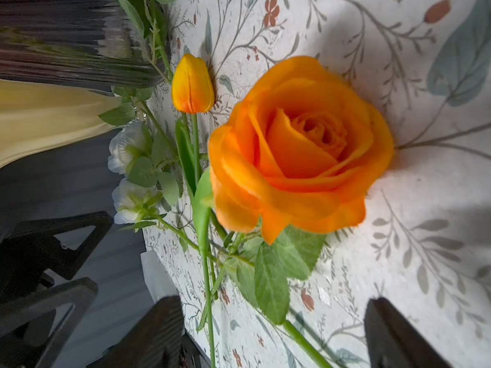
Which is more near to the fingers, the orange tulip at column 192, row 95 or the orange rose at column 300, row 152?
(a) the orange tulip
(b) the orange rose
Answer:
b
Looking at the image, how far left or right of the fingertips is the green stem at column 325, row 365?
(a) 2.8 cm to the right
(b) 2.8 cm to the left
Answer:
a
Compute the distance along the gripper's forward axis from the finger tips to the green stem at column 325, row 365.
(a) 0.3 cm
(b) 0.7 cm
(c) 3.3 cm
(d) 1.5 cm
Answer:
c
Hand frame: the green stem at column 325, row 365's up/down offset from the tool axis?
(a) 9.2 cm up
(b) 9.2 cm down
Answer:
b
